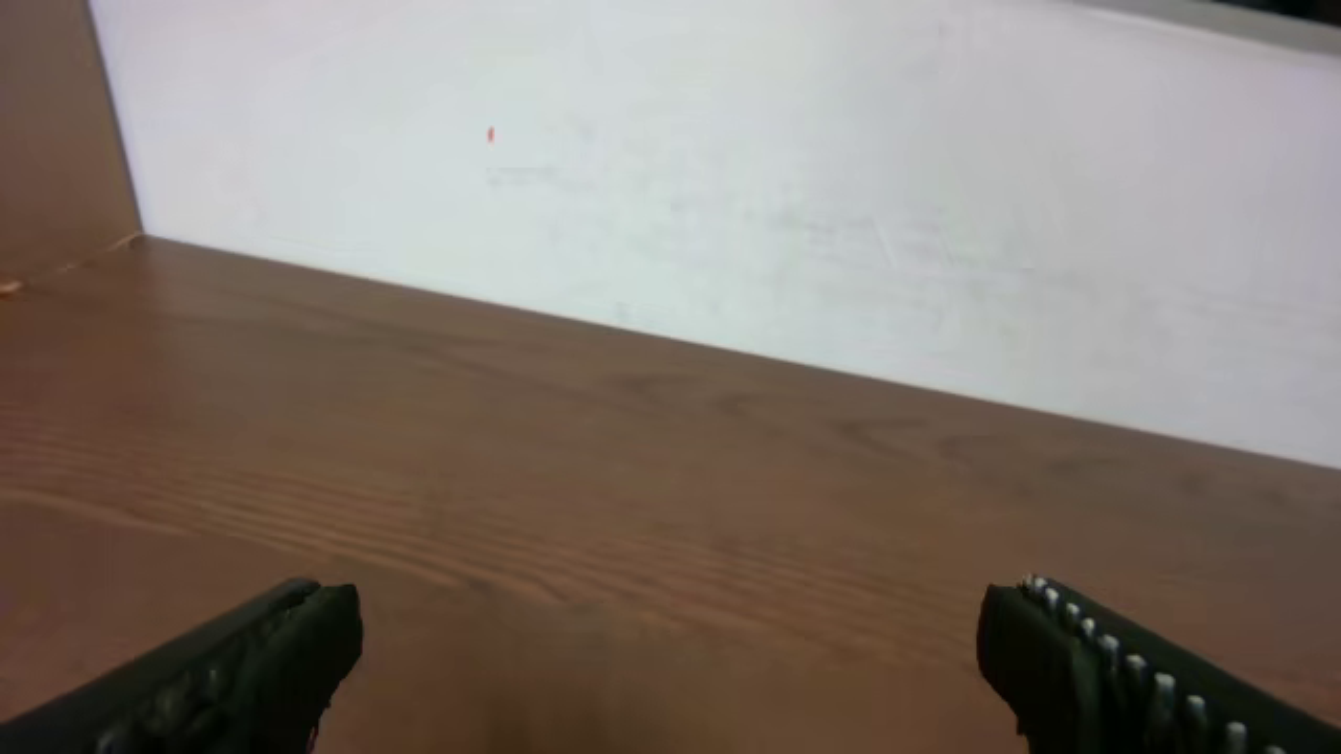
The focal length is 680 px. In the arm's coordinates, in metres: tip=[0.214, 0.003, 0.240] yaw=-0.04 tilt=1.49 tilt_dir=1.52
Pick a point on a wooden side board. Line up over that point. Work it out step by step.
Wooden side board: pixel (673, 537)
Going straight down, the gripper lands: below the picture
Error right in the picture: about 0.044 m
Error up in the picture: about 0.277 m
Picture right, in the arm's axes = (cos(yaw), sin(yaw)) = (cos(-0.04), sin(-0.04)) = (0.999, -0.040)
Picture up, in the arm's axes = (-sin(yaw), cos(yaw)) = (0.040, 0.999)
Move = error right * picture right + error up * picture up = 0.044 * (0.999, -0.040) + 0.277 * (0.040, 0.999) = (0.055, 0.275) m
Goal = tip + move = (0.214, 0.003) + (0.055, 0.275) = (0.269, 0.278) m
Distance to move = sqrt(0.055^2 + 0.275^2) = 0.280 m
Already lined up (within 0.02 m)? 0.280 >= 0.02, so no
